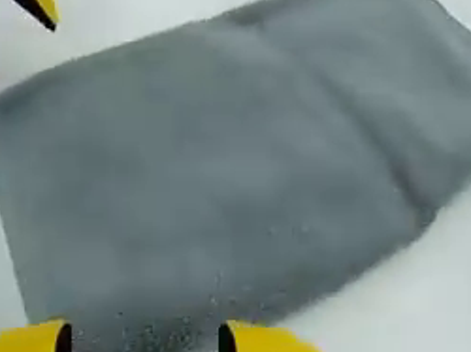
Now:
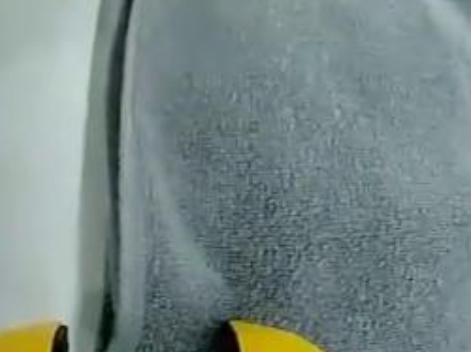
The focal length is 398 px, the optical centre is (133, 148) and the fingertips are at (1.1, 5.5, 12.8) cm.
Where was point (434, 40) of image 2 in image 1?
[234, 70]
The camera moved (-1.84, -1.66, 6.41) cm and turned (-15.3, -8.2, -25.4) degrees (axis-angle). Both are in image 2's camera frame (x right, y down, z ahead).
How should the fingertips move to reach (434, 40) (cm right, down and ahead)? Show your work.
In image 1: (234, 70)
Lens distortion: too large to triangulate
Estimated depth: about 13.6 cm
Right of the camera: about 13.5 cm
Down from the camera: about -4.8 cm
Offset = (right, down, depth) - fingertips = (13.5, -4.8, 13.6) - (1.1, 5.5, 12.8) = (12.4, -10.3, 0.8) cm
Would closing now pinch that exact spot? no
